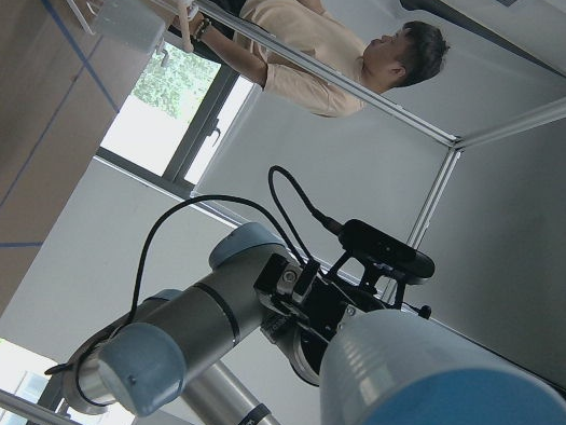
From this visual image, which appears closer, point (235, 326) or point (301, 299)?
point (301, 299)

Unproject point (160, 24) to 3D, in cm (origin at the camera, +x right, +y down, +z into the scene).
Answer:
(-18.1, -27.7, 73.5)

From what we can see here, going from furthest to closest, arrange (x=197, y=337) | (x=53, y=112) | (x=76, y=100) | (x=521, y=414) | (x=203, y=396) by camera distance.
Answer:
1. (x=76, y=100)
2. (x=53, y=112)
3. (x=203, y=396)
4. (x=197, y=337)
5. (x=521, y=414)

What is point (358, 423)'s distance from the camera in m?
0.157

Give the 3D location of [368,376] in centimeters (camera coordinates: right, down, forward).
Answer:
(2.9, 5.7, 17.4)

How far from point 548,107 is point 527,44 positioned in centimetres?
217.8

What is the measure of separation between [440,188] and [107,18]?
109.3 cm

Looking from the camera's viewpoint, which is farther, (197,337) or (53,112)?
(53,112)

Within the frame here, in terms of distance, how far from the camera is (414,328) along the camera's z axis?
200mm

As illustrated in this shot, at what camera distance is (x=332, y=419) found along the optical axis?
0.578ft

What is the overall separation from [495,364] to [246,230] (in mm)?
416

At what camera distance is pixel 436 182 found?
1.514 metres

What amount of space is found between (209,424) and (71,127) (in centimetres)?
70.8

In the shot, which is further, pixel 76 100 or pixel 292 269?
pixel 76 100

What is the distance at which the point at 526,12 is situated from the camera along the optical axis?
2679mm

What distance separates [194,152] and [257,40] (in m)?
1.474

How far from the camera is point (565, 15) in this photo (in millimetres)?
2558

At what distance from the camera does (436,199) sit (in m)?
1.496

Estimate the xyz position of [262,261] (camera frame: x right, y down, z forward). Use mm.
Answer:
(-22, 53, 546)

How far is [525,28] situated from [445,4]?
481 mm

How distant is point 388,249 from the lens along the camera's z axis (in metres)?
0.433

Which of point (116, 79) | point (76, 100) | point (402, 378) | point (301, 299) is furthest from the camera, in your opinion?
point (116, 79)

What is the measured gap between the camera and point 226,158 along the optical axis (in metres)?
2.777
